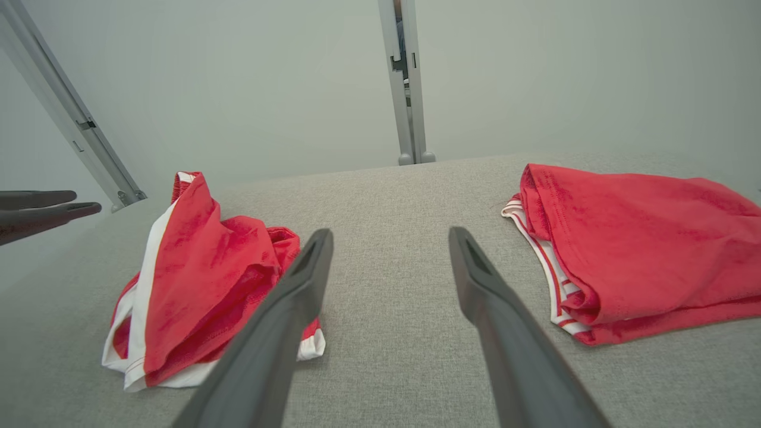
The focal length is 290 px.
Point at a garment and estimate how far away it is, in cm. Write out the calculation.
Position in the image: (215, 262)
Opposite edges: (125, 389), (235, 217)
Size in pixels = √((235 − 125)² + (389 − 217)²) = 204 px
Physical size ≈ 19.0 cm
Depth = focal length × physical size ÷ size in pixels = 290 × 19.0 ÷ 204 = 27.0 cm
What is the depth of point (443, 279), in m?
0.27
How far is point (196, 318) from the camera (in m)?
0.24
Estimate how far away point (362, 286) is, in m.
0.28
